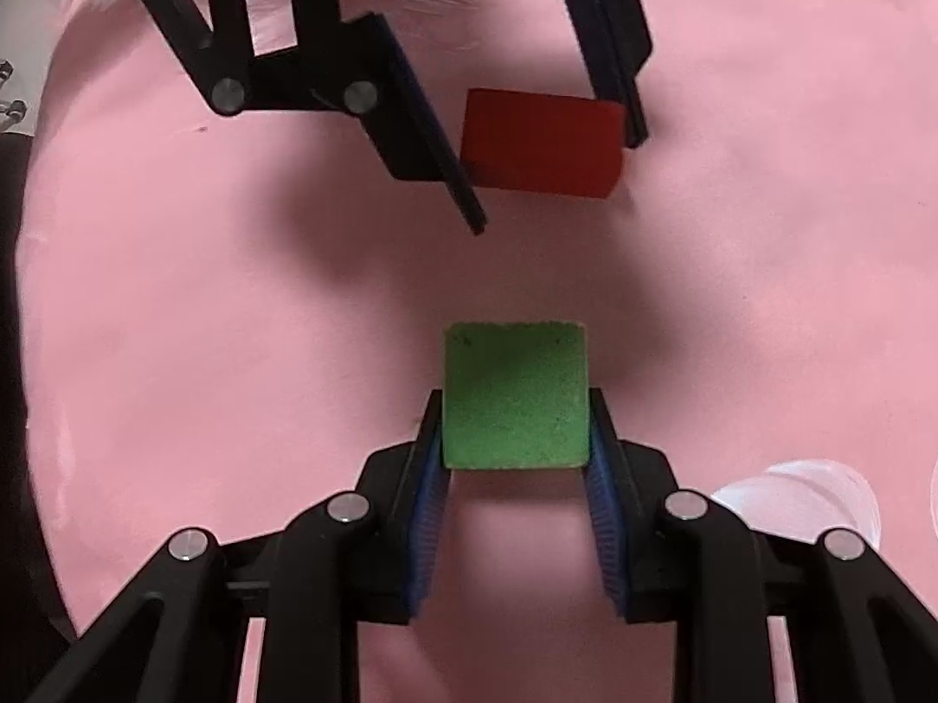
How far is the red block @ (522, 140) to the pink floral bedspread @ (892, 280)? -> About 13.0 cm
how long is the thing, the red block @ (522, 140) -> About 3.7 cm
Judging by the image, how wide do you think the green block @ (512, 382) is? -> About 2.8 cm
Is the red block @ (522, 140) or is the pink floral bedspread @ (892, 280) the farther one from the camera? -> The pink floral bedspread
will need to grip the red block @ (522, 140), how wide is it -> About 2.3 cm
